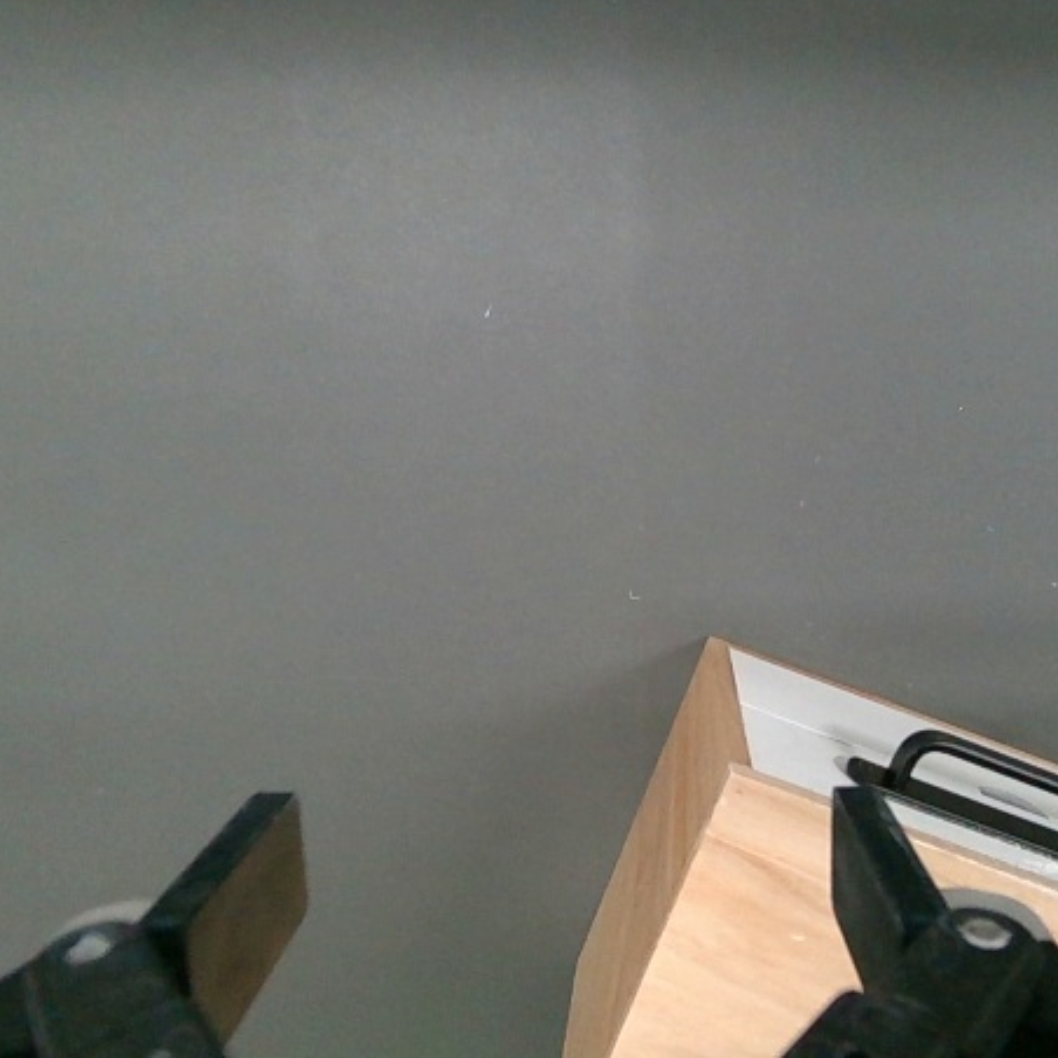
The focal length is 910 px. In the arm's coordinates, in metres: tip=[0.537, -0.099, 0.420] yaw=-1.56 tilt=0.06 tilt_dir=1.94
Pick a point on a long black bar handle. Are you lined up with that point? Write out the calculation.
Long black bar handle: at (925, 743)
Going straight down, the gripper lands at: (648, 530)
Error right in the picture ~ 0.139 m
Error up in the picture ~ -0.084 m
Picture right, in the arm's axes = (cos(yaw), sin(yaw)) = (cos(-1.56), sin(-1.56)) = (0.011, -1.000)
Picture up, in the arm's axes = (-sin(yaw), cos(yaw)) = (1.000, 0.011)
Move = error right * picture right + error up * picture up = 0.139 * (0.011, -1.000) + (-0.084) * (1.000, 0.011) = (-0.082, -0.140) m
New position = tip + move = (0.537, -0.099) + (-0.082, -0.140) = (0.455, -0.239) m
Distance to move = sqrt((-0.082)**2 + (-0.140)**2) = 0.162 m
Lined up (within 0.02 m)? 0.162 >= 0.02, so no
